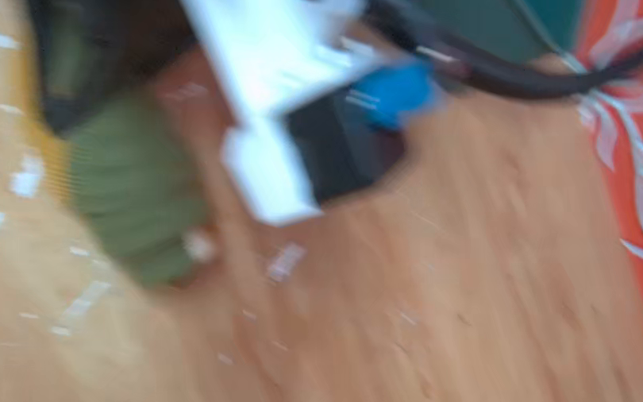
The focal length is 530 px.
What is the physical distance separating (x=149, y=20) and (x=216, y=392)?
167 mm

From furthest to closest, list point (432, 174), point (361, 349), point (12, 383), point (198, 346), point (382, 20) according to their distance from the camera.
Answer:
point (432, 174) > point (361, 349) > point (198, 346) > point (12, 383) > point (382, 20)

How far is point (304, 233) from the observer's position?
31.4 cm

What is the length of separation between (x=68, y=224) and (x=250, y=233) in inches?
3.84

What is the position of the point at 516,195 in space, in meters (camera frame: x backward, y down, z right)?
(-0.470, -0.001, 0.154)

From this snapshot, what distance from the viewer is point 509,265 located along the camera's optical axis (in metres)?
0.441

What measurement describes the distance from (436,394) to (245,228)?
6.71 inches

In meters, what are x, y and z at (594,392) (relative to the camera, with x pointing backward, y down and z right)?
(-0.479, 0.155, 0.226)

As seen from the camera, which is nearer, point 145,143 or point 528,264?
point 145,143

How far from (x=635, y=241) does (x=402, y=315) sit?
373 mm

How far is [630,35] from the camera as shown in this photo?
1.904 feet

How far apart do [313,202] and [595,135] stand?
518 mm

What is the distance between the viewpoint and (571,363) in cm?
46.8

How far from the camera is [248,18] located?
147 mm

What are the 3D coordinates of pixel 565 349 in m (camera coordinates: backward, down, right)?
(-0.467, 0.118, 0.196)

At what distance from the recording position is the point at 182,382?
24.2 cm

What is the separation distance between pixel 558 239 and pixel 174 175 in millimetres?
387

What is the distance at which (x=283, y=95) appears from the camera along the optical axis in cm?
15.1

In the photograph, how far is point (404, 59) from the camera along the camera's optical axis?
0.503ft

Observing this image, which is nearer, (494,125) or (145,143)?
(145,143)

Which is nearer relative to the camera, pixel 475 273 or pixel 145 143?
pixel 145 143

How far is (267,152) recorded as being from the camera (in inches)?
6.28

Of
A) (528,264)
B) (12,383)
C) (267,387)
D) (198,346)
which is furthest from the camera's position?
(528,264)
